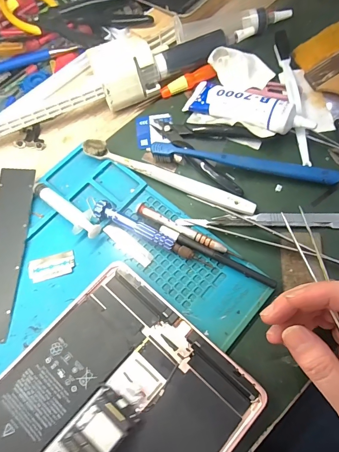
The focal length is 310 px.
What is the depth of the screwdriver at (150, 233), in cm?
28.9
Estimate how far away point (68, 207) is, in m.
0.294
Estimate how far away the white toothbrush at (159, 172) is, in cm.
31.0
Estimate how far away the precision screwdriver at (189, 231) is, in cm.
29.3
